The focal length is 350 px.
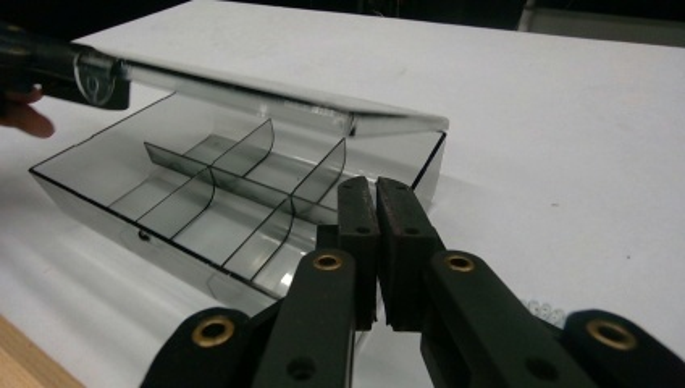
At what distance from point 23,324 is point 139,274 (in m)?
0.050

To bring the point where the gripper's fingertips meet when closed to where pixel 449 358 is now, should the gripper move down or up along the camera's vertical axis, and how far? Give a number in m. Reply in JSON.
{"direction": "down", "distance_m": 0.024}

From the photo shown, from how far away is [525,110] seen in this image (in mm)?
283

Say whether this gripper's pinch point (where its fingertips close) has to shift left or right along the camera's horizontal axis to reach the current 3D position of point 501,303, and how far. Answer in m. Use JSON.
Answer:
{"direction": "right", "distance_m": 0.018}

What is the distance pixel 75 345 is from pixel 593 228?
25.9cm

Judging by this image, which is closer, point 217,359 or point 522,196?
point 217,359

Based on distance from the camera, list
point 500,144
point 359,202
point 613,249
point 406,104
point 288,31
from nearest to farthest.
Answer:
point 359,202 → point 613,249 → point 500,144 → point 406,104 → point 288,31

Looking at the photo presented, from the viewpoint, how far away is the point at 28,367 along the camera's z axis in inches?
5.78

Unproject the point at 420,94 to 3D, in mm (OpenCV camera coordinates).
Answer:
(70, -88, 312)

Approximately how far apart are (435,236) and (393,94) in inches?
10.30

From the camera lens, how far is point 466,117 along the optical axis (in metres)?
0.280

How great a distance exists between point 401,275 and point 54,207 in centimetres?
24.4

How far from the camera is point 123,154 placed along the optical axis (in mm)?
215

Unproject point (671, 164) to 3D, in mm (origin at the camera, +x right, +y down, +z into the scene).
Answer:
(213, -19, 225)

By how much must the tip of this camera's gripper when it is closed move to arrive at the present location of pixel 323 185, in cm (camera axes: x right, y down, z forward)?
(-2.0, -1.2, 11.0)

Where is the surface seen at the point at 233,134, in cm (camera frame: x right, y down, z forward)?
(-8.3, -4.5, 26.8)

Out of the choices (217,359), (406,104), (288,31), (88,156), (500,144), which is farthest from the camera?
(288,31)

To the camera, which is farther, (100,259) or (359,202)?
(100,259)

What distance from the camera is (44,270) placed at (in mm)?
183

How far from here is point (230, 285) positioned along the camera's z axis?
13.1cm

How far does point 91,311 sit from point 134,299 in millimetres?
19

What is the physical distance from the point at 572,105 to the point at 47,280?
1.228 ft

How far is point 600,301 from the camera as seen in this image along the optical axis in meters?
0.156

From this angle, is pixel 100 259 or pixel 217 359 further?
pixel 100 259

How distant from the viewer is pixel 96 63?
0.179 meters

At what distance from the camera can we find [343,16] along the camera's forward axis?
50.7 cm

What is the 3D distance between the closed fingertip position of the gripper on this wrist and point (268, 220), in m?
0.105
